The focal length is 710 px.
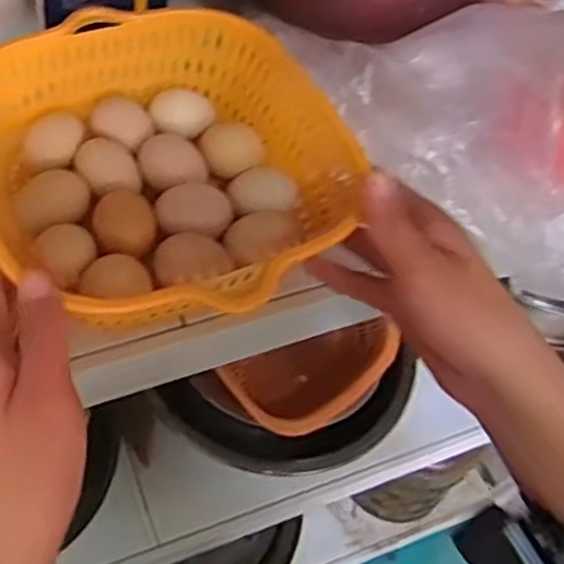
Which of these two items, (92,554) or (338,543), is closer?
(92,554)

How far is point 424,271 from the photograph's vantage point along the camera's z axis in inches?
14.96

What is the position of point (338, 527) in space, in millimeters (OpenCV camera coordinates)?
(84, 420, 1390)

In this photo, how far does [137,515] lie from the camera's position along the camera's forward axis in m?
0.823

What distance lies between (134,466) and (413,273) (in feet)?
1.836

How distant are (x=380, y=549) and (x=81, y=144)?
1.119 metres

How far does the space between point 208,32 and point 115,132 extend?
0.098 m

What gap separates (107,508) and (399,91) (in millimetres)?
577

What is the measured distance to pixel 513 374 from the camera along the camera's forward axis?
0.379m

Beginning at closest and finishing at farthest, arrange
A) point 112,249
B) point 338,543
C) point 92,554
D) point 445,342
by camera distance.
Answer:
point 445,342 → point 112,249 → point 92,554 → point 338,543

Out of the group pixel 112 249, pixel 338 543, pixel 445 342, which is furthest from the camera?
pixel 338 543

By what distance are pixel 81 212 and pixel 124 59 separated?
0.124m

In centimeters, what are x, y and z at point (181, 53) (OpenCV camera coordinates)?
(-7.2, -16.6, 49.6)

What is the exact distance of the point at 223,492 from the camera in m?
0.901

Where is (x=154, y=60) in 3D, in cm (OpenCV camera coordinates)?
(-9.1, -16.0, 49.1)

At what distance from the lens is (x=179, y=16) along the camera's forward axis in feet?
1.570

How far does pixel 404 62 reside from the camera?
474 mm

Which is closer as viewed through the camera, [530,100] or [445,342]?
[445,342]

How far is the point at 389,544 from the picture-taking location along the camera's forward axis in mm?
1388

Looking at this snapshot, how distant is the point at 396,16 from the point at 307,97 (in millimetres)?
93

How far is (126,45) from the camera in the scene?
47.4cm

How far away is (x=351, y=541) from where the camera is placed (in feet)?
4.564
